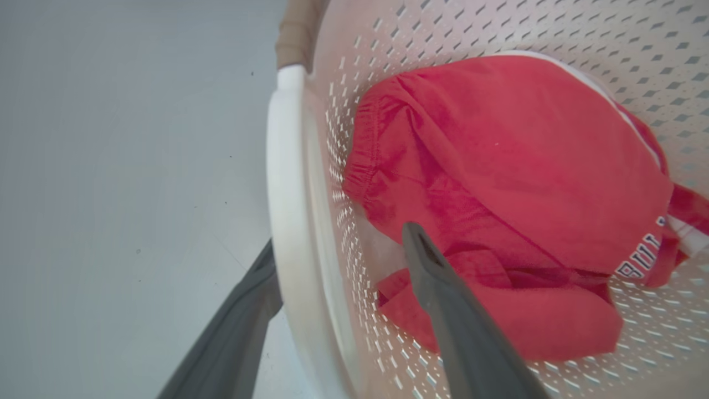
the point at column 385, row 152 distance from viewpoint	17.6cm
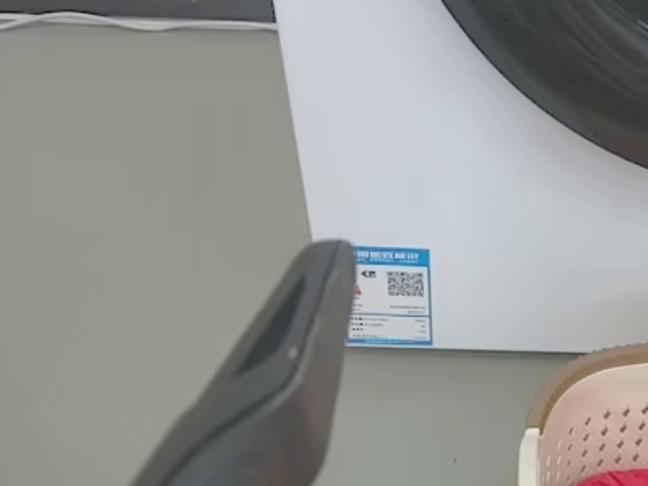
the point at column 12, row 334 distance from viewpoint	81.0cm
